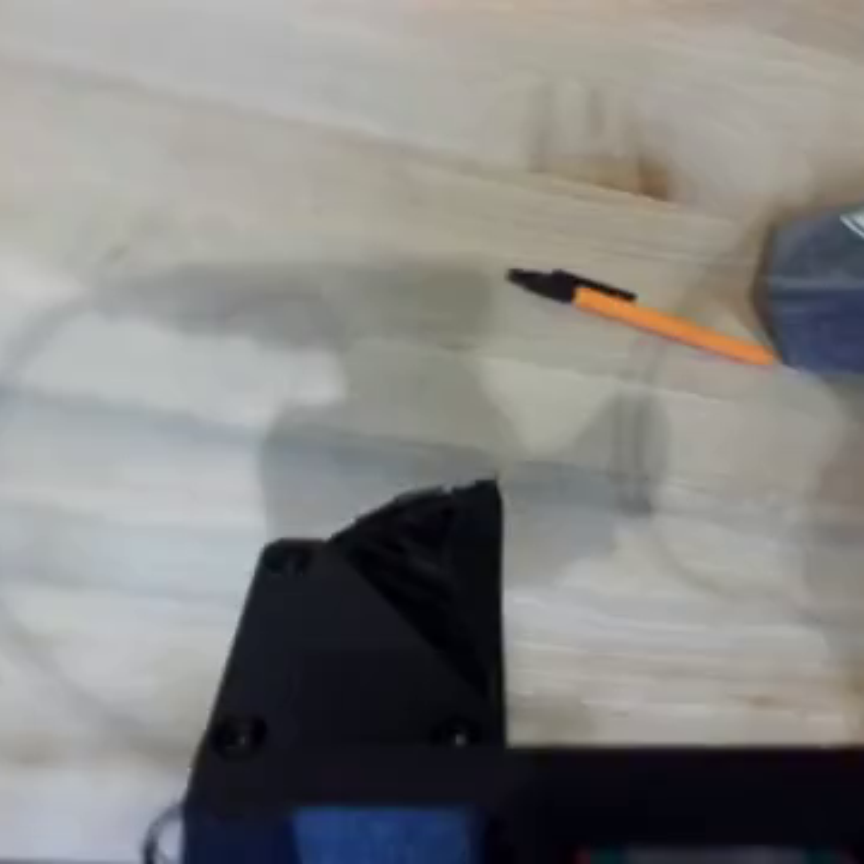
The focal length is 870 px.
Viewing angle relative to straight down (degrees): 10
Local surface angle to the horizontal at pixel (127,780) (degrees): 0
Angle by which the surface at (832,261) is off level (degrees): 66
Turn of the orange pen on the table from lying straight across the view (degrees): 16
